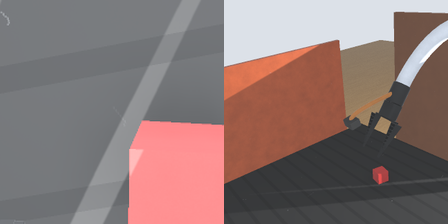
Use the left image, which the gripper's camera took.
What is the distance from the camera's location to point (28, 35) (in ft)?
0.779

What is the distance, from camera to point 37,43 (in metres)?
0.238

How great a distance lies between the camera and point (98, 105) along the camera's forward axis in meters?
0.240

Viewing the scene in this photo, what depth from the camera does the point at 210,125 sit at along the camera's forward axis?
0.232m

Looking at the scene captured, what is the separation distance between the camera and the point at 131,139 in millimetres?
241

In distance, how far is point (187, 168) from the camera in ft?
0.656

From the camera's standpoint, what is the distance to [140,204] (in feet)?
0.678

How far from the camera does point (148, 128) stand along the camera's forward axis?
8.93 inches
